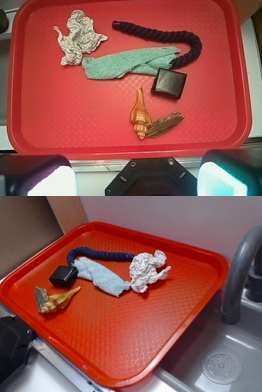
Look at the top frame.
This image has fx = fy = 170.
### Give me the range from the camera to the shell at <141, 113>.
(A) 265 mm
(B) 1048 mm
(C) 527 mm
A

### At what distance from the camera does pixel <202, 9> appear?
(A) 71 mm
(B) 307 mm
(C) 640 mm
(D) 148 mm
B

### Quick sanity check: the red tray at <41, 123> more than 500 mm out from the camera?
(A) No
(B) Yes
A

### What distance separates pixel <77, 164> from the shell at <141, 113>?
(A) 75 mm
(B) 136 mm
B

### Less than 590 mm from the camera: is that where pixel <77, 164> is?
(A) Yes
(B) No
A

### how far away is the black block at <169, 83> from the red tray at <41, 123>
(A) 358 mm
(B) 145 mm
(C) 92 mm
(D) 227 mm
D

